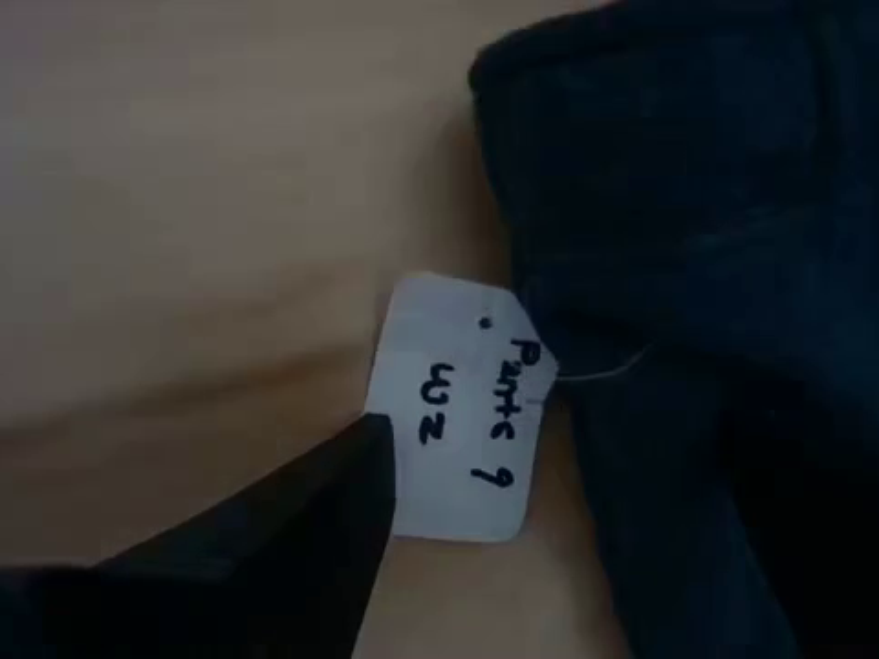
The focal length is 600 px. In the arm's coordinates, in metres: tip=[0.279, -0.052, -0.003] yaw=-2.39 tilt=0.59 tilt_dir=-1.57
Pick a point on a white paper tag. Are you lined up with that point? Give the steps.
White paper tag: at (467, 431)
Spot straight below the gripper: (570, 438)
Error right in the image ≈ -0.018 m
Error up in the image ≈ 0.002 m
Image right, in the arm's axes = (cos(yaw), sin(yaw)) = (cos(-2.39), sin(-2.39)) = (-0.731, -0.683)
Image up, in the arm's axes = (-sin(yaw), cos(yaw)) = (0.683, -0.731)
Move = error right · image right + error up · image up = -0.018 · (-0.731, -0.683) + 0.002 · (0.683, -0.731) = (0.015, 0.011) m
Goal = tip + move = (0.279, -0.052) + (0.015, 0.011) = (0.294, -0.041) m
Length of the move = √(0.015² + 0.011²) = 0.019 m
Lined up (within 0.02 m)? 0.019 < 0.02, so yes
